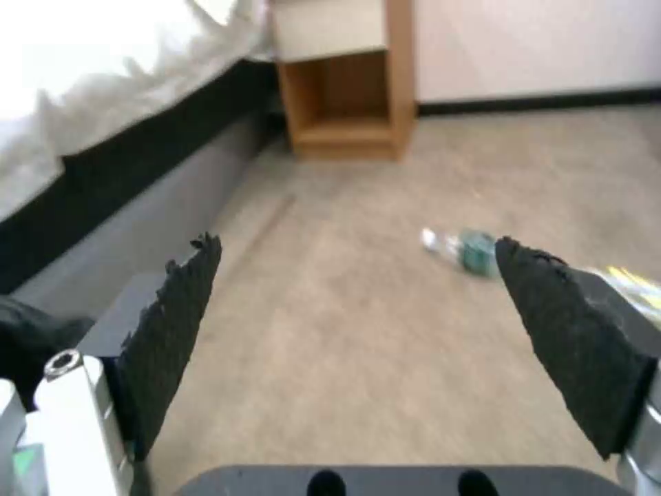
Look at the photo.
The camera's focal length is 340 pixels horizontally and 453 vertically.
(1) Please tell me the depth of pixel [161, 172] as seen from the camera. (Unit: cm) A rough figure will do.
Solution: Its depth is about 84 cm.
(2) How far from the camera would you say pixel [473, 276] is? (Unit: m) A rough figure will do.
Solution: Around 0.68 m.
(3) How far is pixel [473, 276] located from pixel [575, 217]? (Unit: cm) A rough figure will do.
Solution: ~28 cm
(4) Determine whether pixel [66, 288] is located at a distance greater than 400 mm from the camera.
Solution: yep
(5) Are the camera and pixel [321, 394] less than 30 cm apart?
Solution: nope
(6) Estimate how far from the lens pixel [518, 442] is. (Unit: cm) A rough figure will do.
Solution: It's about 45 cm away.
